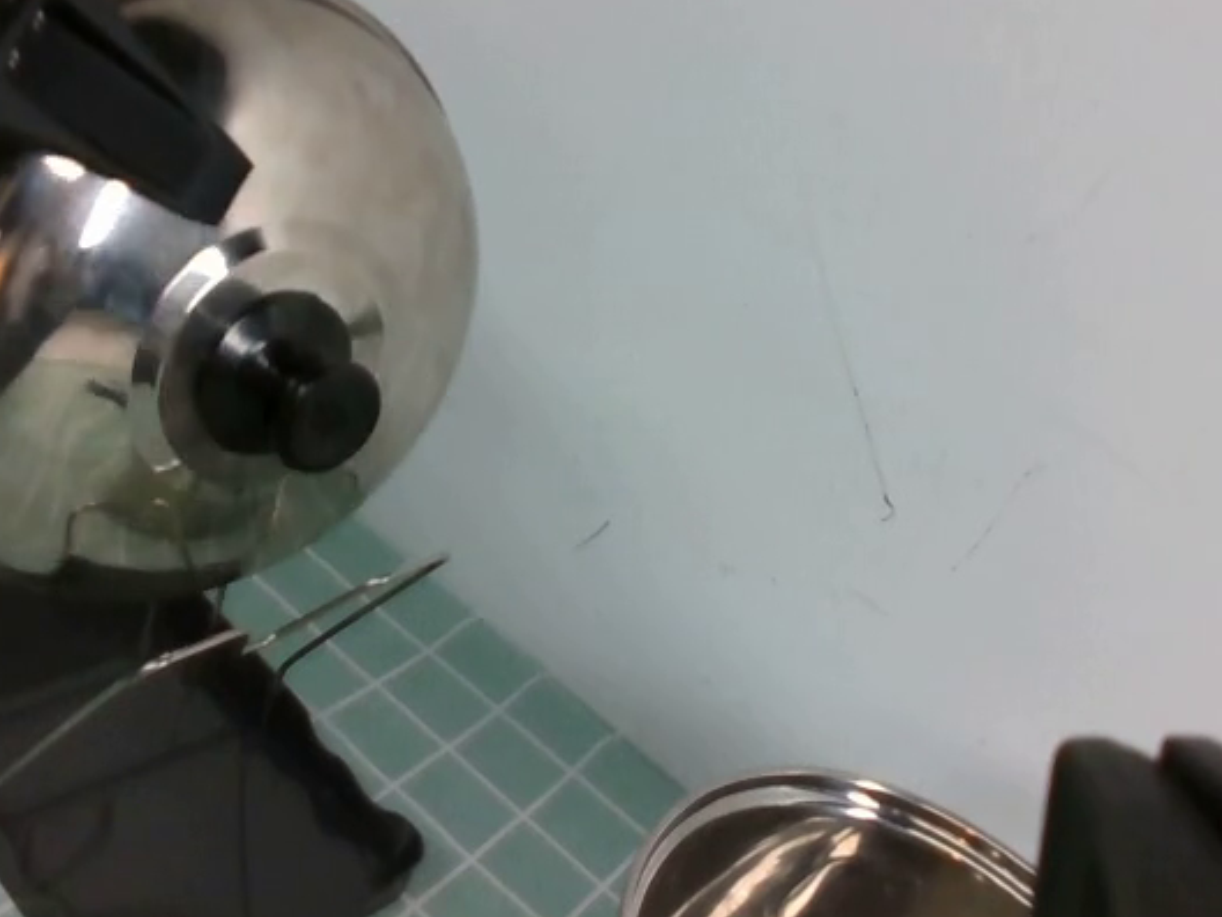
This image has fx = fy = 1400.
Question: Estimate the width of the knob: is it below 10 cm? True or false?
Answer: True

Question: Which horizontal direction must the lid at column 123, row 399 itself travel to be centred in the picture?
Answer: right

